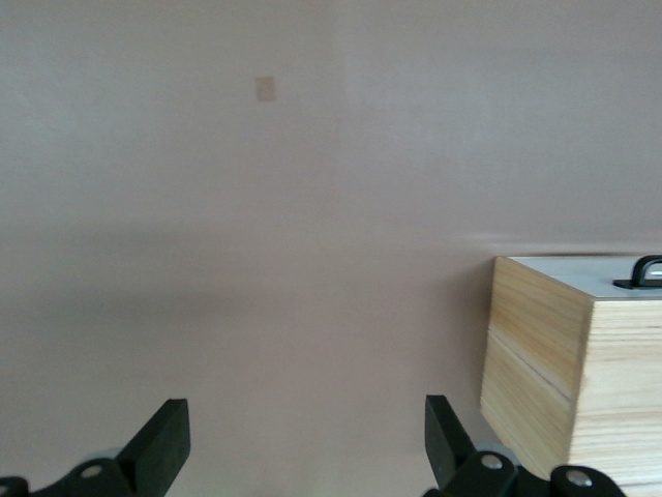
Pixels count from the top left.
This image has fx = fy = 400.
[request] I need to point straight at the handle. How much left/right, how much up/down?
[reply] The sideways and vertical offset from the gripper's axis to the handle is 340 mm right and 7 mm up.
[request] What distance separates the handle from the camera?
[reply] The handle appears at a camera distance of 432 mm.
